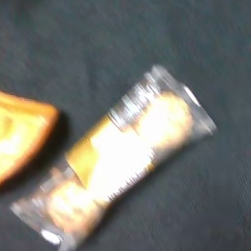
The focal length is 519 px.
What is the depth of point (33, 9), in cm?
34.4
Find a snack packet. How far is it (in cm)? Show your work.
Pixel: (113, 158)
Endpoints: (43, 236), (190, 91)
Size in the image = √((190 - 43)² + (236 - 91)²) = 206 px
Actual size ≈ 13.6 cm
Depth = focal length · actual size / size in the image = 519 · 13.6 / 206 = 34.3 cm
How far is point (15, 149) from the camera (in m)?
0.321
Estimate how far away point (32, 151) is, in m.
0.326
